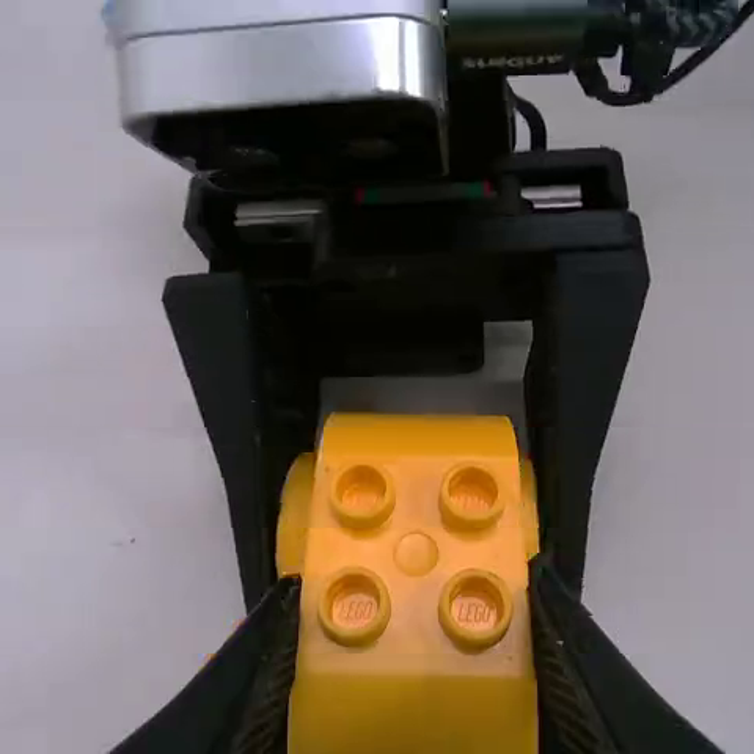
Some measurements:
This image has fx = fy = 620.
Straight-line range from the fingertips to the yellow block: 12 millimetres.
